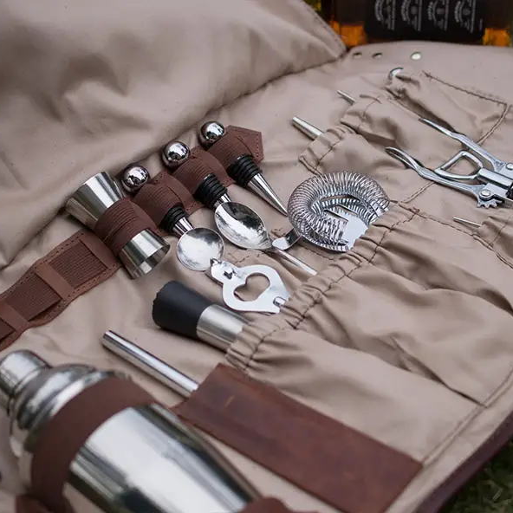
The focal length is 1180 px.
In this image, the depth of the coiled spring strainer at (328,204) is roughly 32.7 in.
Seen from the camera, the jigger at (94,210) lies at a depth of 32.0 in.
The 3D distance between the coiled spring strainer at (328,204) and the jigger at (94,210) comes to 6.4 in.
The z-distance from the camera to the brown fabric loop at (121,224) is 31.6 in.
